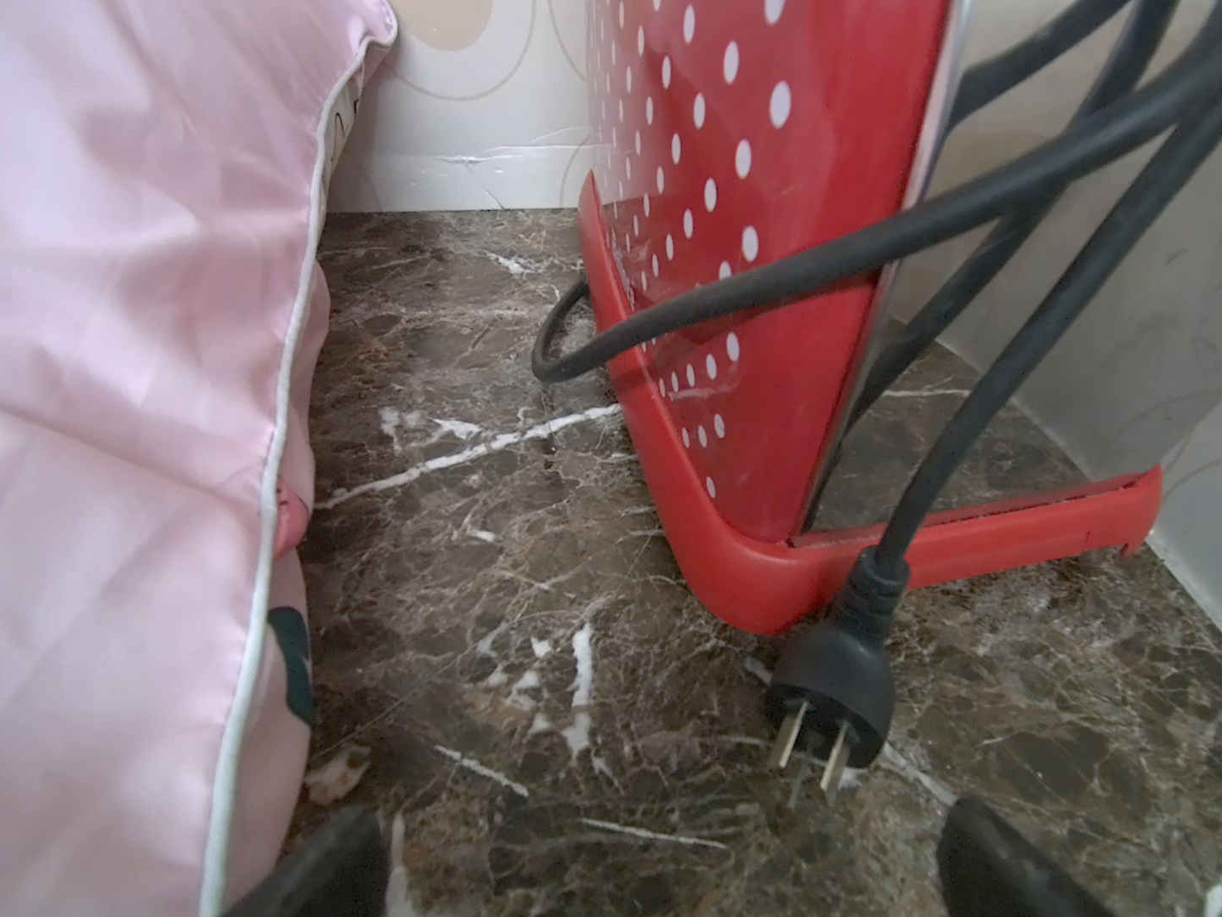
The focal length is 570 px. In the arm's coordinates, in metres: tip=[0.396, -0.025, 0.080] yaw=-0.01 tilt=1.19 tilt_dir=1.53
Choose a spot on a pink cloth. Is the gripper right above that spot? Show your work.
Pink cloth: pixel (89, 303)
Going straight down, the gripper lands at: (647, 909)
Error right in the image ~ -0.136 m
Error up in the image ~ 0.095 m
Image right, in the arm's axes = (cos(yaw), sin(yaw)) = (cos(-0.01), sin(-0.01)) = (1.000, -0.010)
Image up, in the arm's axes = (-sin(yaw), cos(yaw)) = (0.010, 1.000)
Move = error right * image right + error up * image up = -0.136 * (1.000, -0.010) + 0.095 * (0.010, 1.000) = (-0.135, 0.096) m
Goal = tip + move = (0.396, -0.025) + (-0.135, 0.096) = (0.261, 0.071) m
Length of the move = sqrt((-0.135)**2 + 0.096**2) = 0.166 m
Lined up (within 0.02 m)? 0.166 >= 0.02, so no
